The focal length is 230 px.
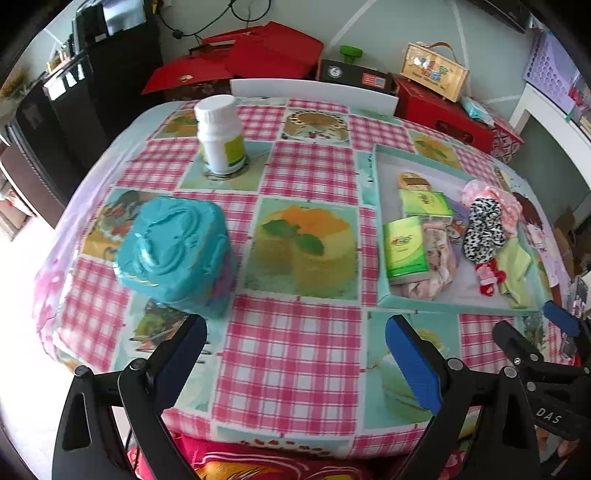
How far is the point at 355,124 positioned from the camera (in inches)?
14.37

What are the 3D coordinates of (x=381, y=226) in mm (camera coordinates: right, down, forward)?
(87, -28, 214)

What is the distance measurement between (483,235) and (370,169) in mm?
187

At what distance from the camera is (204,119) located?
0.691 ft

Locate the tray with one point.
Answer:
(398, 297)

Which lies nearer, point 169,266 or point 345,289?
point 169,266

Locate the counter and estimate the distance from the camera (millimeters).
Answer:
(292, 355), 184 millimeters

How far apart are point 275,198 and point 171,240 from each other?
0.15 m

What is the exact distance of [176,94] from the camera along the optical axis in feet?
1.76

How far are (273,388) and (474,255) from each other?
27.2 cm

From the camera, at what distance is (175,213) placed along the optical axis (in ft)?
0.48

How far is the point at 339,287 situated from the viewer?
0.22m

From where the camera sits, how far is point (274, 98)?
15.70 inches

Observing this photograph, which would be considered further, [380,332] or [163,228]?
[380,332]

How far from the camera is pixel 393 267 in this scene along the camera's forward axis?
0.645ft

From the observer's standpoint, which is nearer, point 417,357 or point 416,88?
point 417,357

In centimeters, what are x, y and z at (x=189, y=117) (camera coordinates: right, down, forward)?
(-21.3, -27.6, 36.3)

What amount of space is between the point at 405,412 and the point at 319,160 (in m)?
0.33

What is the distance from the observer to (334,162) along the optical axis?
306 mm
